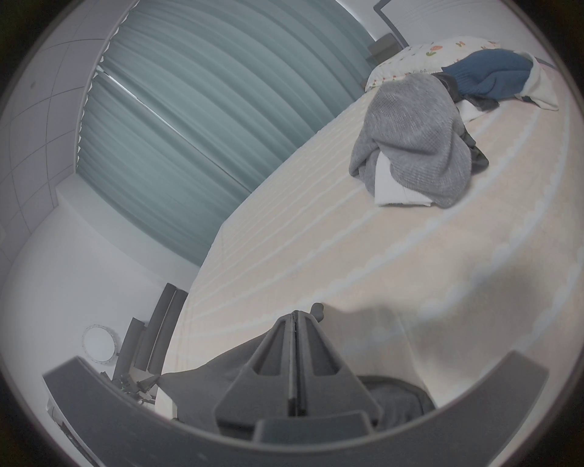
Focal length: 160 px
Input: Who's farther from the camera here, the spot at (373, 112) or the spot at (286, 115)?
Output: The spot at (286, 115).
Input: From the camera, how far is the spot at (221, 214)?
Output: 163.6 cm.
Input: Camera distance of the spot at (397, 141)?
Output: 15.2 cm.
